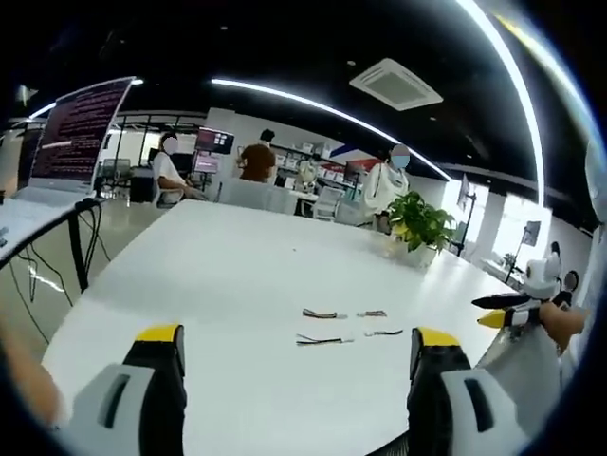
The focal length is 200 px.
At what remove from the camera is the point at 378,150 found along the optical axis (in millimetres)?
5870

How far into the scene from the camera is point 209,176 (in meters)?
3.296

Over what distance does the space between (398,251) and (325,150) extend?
5.851 meters

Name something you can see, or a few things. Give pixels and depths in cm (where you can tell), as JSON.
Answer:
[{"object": "monitor", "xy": [81, 128]}, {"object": "potted plant", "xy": [420, 223], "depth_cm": 76.1}, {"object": "white table", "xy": [228, 275], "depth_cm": 40.9}]

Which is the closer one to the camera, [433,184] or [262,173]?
[262,173]

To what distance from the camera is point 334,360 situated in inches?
9.89

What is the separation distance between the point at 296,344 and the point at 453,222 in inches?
34.69

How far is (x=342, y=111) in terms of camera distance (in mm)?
3880

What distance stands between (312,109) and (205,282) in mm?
5291

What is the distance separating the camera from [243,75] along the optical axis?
290.2 cm

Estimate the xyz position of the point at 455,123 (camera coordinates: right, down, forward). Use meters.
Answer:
(2.830, -2.075, 2.393)

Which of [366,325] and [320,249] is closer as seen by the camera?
[366,325]

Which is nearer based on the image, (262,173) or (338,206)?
(262,173)

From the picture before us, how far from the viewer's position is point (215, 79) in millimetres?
2948

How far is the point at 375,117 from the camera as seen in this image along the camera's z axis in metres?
3.690

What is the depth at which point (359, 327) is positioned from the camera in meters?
0.342

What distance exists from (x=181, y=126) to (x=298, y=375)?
6325 millimetres

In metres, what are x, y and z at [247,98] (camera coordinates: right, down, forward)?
(-1.432, -3.632, 4.230)
